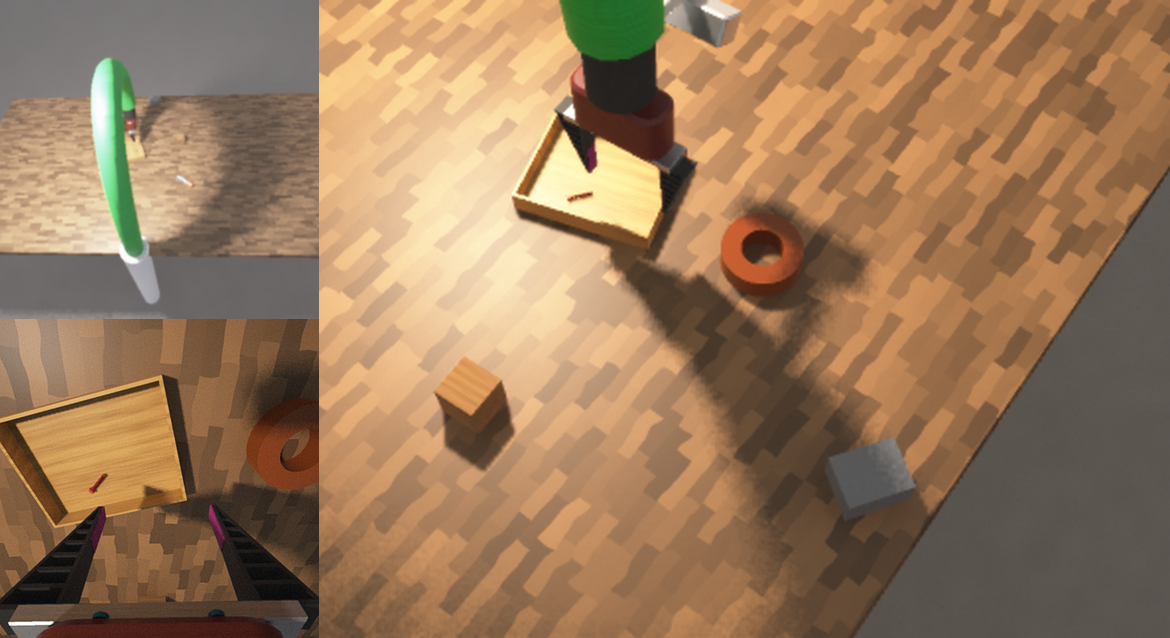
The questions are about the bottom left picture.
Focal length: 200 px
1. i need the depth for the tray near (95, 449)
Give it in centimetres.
14.8 centimetres
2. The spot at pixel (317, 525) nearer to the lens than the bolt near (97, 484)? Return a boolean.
false
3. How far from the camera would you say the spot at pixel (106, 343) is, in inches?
4.7 inches
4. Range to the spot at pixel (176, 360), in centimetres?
12.6 centimetres
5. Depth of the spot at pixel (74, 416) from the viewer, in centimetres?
13.7 centimetres
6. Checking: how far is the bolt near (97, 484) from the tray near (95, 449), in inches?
1.1 inches
